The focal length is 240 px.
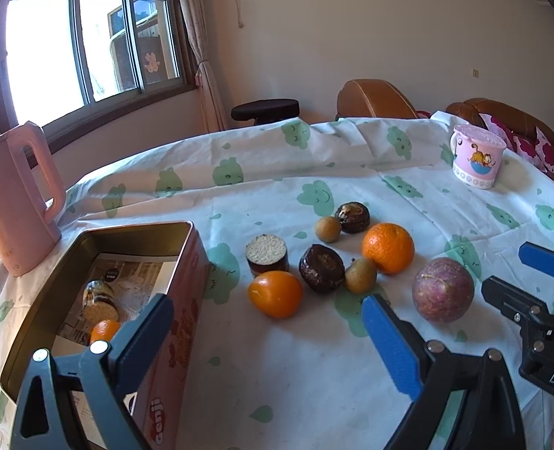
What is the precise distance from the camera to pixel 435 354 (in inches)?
2.34

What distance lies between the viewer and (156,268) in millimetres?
213

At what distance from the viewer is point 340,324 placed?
157 mm

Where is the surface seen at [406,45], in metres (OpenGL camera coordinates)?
(1.299, 1.771, -1.616)

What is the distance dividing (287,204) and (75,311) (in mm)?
269

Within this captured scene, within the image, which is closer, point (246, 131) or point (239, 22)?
point (246, 131)

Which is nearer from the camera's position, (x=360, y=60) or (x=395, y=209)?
(x=395, y=209)

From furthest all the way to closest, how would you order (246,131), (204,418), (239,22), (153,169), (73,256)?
(239,22), (246,131), (153,169), (73,256), (204,418)

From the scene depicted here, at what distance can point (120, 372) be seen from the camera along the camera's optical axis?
54mm

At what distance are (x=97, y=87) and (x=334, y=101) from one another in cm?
205.7

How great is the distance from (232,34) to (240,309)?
2.607 metres

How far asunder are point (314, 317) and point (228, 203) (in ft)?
0.605

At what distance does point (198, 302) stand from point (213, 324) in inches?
0.86

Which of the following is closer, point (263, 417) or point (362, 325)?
point (263, 417)

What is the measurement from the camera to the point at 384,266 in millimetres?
177

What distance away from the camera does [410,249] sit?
17.4cm

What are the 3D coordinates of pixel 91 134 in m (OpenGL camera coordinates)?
(-0.985, 0.492, -0.941)

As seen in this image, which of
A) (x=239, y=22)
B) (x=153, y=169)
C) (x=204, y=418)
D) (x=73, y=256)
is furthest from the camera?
(x=239, y=22)

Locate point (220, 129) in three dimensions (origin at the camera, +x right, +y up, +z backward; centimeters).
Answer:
(-53.9, 91.9, -214.6)

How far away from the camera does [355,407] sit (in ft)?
0.351

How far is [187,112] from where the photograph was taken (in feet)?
6.027

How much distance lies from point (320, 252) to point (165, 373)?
0.139m

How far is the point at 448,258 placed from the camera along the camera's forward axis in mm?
139
